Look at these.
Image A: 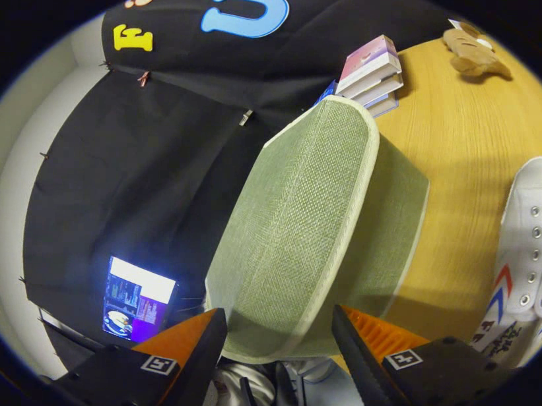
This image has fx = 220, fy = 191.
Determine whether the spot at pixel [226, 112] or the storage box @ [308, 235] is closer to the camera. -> storage box @ [308, 235]
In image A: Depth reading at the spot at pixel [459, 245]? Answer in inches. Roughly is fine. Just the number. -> 6
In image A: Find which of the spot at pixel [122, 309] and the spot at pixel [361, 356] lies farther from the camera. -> spot at pixel [122, 309]
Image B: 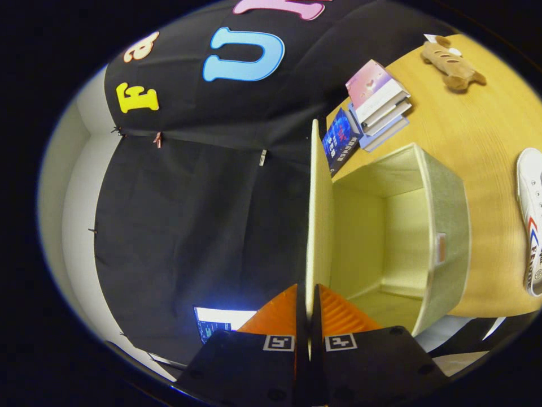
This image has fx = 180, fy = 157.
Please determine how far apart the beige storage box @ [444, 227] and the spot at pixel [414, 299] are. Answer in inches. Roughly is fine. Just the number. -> 9
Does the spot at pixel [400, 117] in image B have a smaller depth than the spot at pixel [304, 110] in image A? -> yes
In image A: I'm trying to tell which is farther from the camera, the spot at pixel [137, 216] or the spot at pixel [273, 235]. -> spot at pixel [137, 216]
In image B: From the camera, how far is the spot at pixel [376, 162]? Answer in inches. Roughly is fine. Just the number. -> 9
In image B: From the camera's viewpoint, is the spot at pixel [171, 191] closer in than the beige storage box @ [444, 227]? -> no
